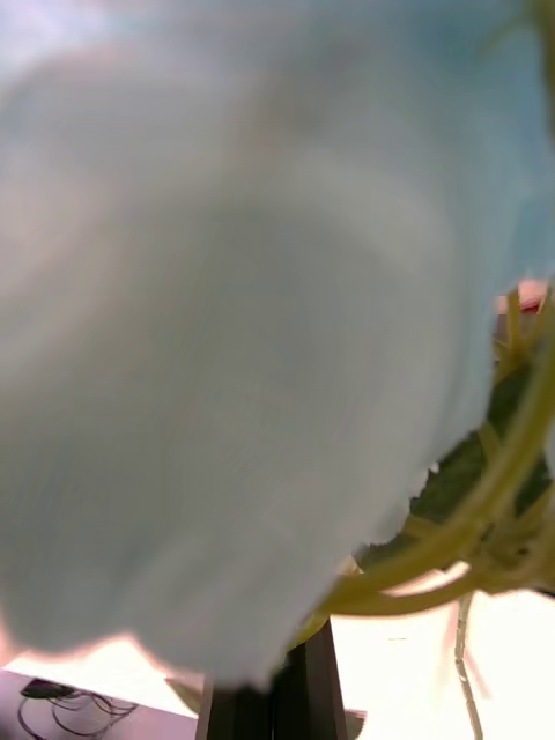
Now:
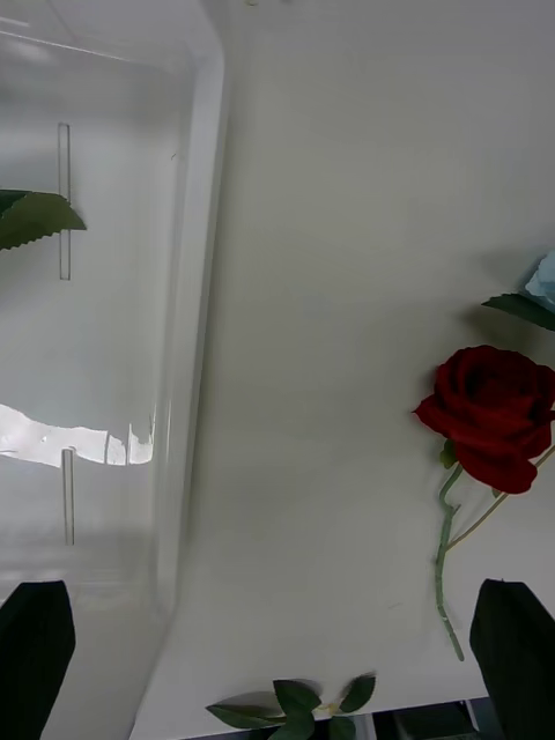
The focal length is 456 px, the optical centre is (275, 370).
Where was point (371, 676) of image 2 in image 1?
[361, 718]
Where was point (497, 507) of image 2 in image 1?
out of view
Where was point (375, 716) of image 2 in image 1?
out of view
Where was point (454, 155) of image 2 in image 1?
out of view
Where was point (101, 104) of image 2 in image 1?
out of view
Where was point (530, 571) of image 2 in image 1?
out of view
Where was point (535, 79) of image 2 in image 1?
out of view
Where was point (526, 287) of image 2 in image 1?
out of view
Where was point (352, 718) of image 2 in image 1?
out of view
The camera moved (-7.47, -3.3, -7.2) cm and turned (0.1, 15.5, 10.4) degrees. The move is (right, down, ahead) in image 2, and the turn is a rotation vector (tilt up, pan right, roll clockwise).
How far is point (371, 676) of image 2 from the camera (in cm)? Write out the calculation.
Same point in image 1: (361, 718)
Lens distortion: too large to triangulate
Depth by eye ≈ 43.4 cm
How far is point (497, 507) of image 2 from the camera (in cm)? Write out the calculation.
Same point in image 1: out of view, so can't triangulate
Depth by eye ≈ 38.0 cm
